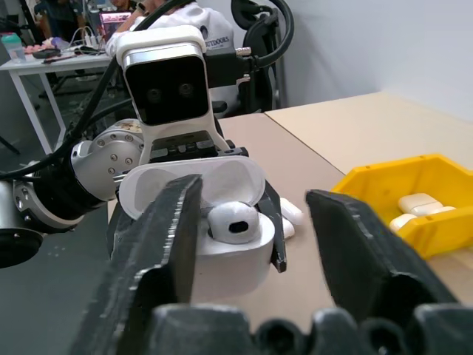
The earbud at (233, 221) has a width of 2 cm.
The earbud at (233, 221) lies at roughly 10 cm from the camera.
